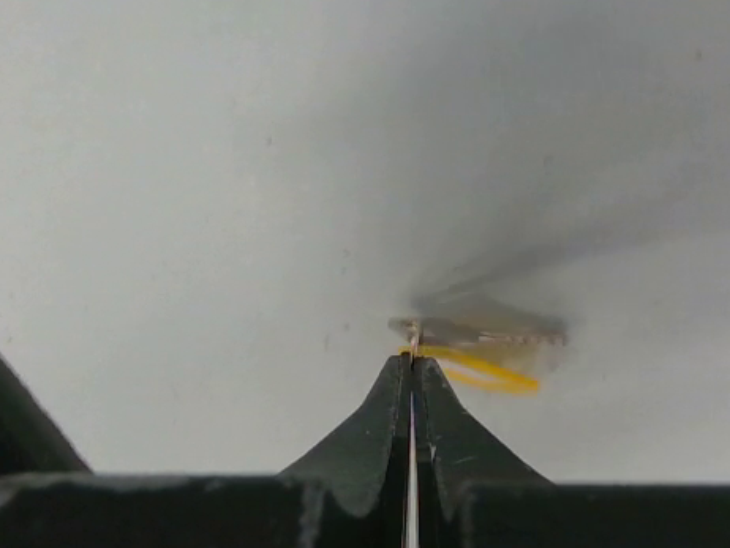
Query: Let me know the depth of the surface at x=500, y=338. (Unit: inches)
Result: It's 7.0 in away.
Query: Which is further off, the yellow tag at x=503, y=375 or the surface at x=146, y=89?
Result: The yellow tag at x=503, y=375 is farther.
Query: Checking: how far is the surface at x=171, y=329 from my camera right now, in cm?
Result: Estimated at 18.3 cm.
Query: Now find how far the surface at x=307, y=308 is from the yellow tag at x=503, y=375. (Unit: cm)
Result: It's about 6.1 cm.
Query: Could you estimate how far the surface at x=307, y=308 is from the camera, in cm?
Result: About 17.7 cm from the camera.
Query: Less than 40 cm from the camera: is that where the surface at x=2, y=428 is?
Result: yes
